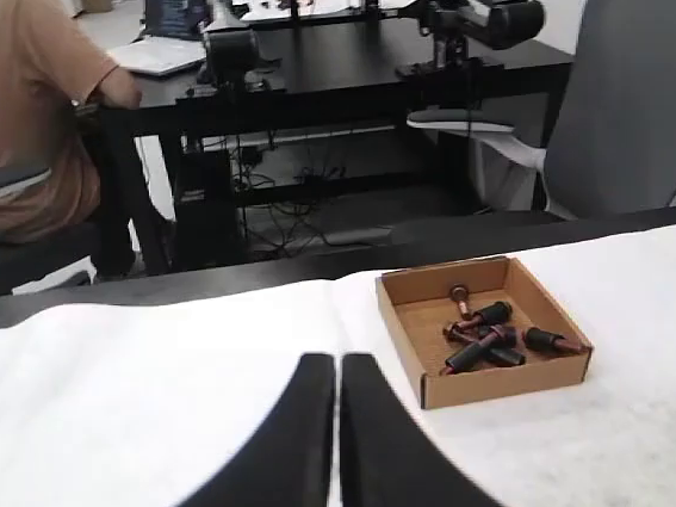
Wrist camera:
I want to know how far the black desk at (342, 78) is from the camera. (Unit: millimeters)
That's 1438 millimeters.

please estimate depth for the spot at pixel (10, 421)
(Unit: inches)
Approximately 20 inches.

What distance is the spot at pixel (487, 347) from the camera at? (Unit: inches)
Its depth is about 21 inches.

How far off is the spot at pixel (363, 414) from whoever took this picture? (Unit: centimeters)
Its depth is about 9 centimeters.

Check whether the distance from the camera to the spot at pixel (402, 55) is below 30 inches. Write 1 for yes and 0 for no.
0

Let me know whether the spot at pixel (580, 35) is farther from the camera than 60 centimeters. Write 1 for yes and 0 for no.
1

